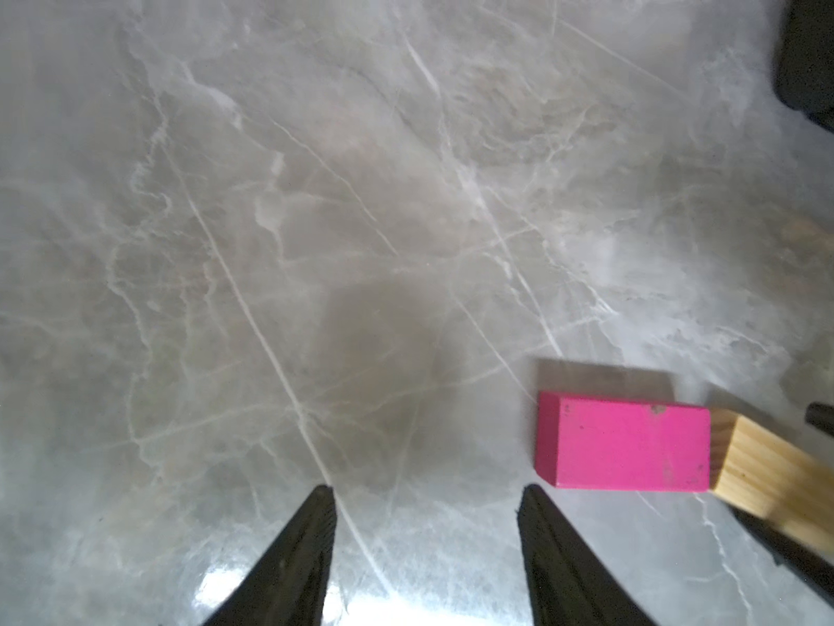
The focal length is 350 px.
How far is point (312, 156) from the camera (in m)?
0.126
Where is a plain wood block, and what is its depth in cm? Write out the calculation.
Pixel: (767, 477)
Edge pixels: (755, 515), (793, 446)
Size in the image = √((793 − 755)² + (515 − 446)²) = 79 px
Physical size ≈ 2.9 cm
Distance from the camera = focal length × physical size / size in the image = 350 × 2.9 / 79 = 12.8 cm
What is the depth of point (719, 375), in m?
0.147
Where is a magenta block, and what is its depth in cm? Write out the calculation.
Pixel: (607, 444)
Edge pixels: (536, 438), (709, 449)
Size in the image = √((709 − 536)² + (449 − 438)²) = 173 px
Physical size ≈ 6.3 cm
Distance from the camera = focal length × physical size / size in the image = 350 × 6.3 / 173 = 12.7 cm
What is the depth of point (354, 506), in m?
0.119
